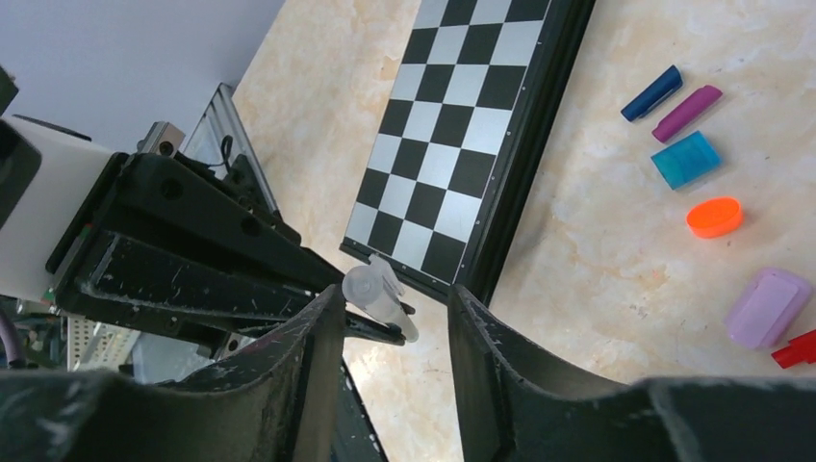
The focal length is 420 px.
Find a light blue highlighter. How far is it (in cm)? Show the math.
Position in the image: (687, 159)
Endpoints: (676, 142), (696, 177)
Size in pixels = √((696 − 676)² + (177 − 142)²) = 40 px
Actual size ≈ 2.5 cm
Depth = focal length × actual size ÷ size in pixels = 420 × 2.5 ÷ 40 = 26.2 cm
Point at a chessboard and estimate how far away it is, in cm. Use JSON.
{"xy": [491, 50], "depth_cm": 33.8}
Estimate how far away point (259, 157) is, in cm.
64.0
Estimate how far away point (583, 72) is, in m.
0.324
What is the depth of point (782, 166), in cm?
23.7
